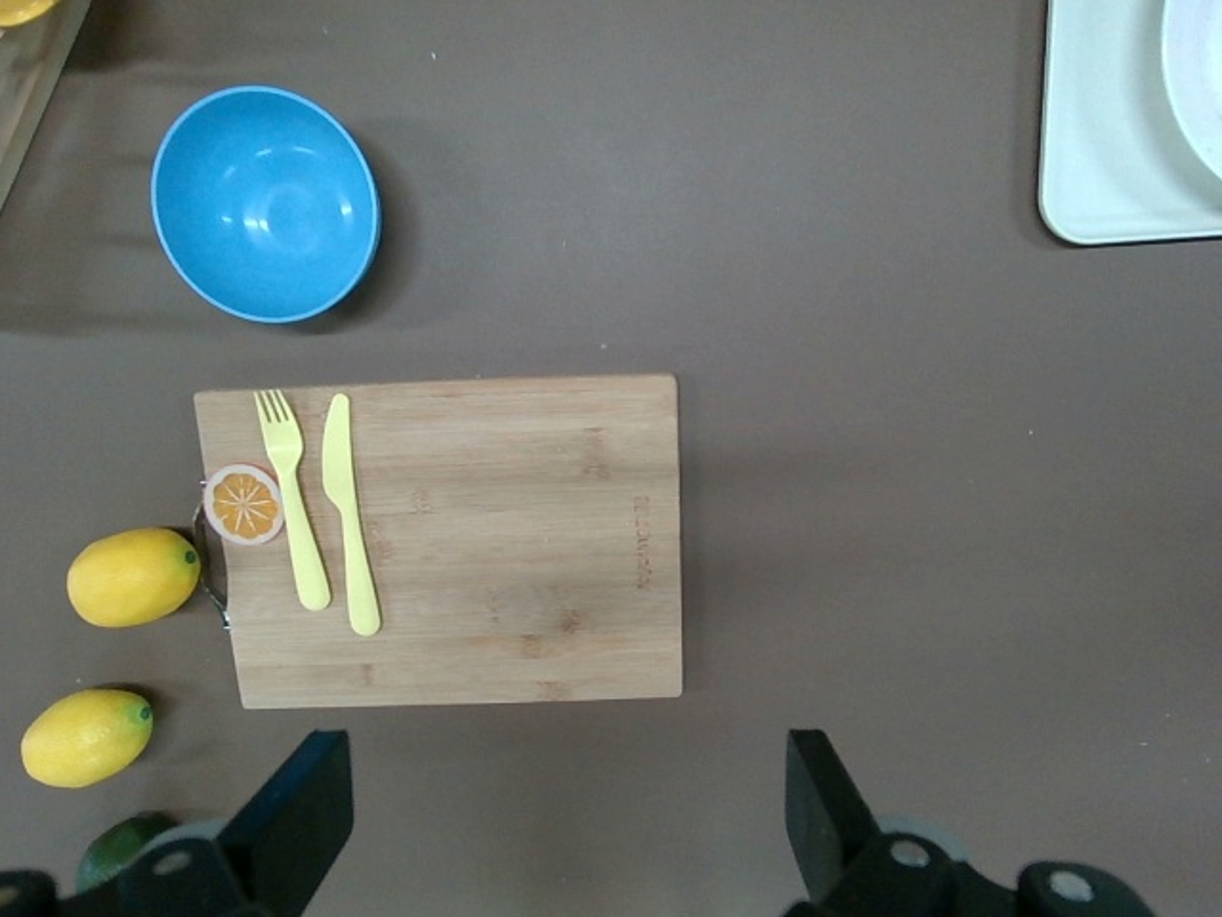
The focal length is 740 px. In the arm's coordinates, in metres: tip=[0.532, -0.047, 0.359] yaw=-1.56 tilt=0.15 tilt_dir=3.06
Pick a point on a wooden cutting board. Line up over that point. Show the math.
Wooden cutting board: pixel (520, 497)
Spot straight below the gripper: (608, 436)
Error right in the image ≈ -0.062 m
Error up in the image ≈ -0.041 m
Image right, in the arm's axes = (cos(yaw), sin(yaw)) = (cos(-1.56), sin(-1.56)) = (0.011, -1.000)
Image up, in the arm's axes = (-sin(yaw), cos(yaw)) = (1.000, 0.011)
Move = error right · image right + error up · image up = -0.062 · (0.011, -1.000) + (-0.041) · (1.000, 0.011) = (-0.042, 0.062) m
Target = tip + move = (0.532, -0.047) + (-0.042, 0.062) = (0.490, 0.015) m
Length of the move = √((-0.042)² + 0.062²) = 0.075 m
Already lined up (within 0.02 m)? 0.075 ≥ 0.02, so no
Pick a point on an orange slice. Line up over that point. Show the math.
Orange slice: pixel (243, 511)
Spot straight below the gripper: (608, 436)
Error right in the image ≈ -0.256 m
Error up in the image ≈ -0.045 m
Image right, in the arm's axes = (cos(yaw), sin(yaw)) = (cos(-1.56), sin(-1.56)) = (0.011, -1.000)
Image up, in the arm's axes = (-sin(yaw), cos(yaw)) = (1.000, 0.011)
Move = error right · image right + error up · image up = -0.256 · (0.011, -1.000) + (-0.045) · (1.000, 0.011) = (-0.048, 0.256) m
Target = tip + move = (0.532, -0.047) + (-0.048, 0.256) = (0.484, 0.209) m
Length of the move = √((-0.048)² + 0.256²) = 0.260 m
Already lined up (within 0.02 m)? 0.260 ≥ 0.02, so no
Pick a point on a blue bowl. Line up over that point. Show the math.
Blue bowl: pixel (264, 195)
Spot straight below the gripper: (608, 436)
Error right in the image ≈ -0.217 m
Error up in the image ≈ 0.162 m
Image right, in the arm's axes = (cos(yaw), sin(yaw)) = (cos(-1.56), sin(-1.56)) = (0.011, -1.000)
Image up, in the arm's axes = (-sin(yaw), cos(yaw)) = (1.000, 0.011)
Move = error right · image right + error up · image up = -0.217 · (0.011, -1.000) + 0.162 · (1.000, 0.011) = (0.160, 0.219) m
Target = tip + move = (0.532, -0.047) + (0.160, 0.219) = (0.692, 0.172) m
Length of the move = √(0.160² + 0.219²) = 0.271 m
Already lined up (within 0.02 m)? 0.271 ≥ 0.02, so no
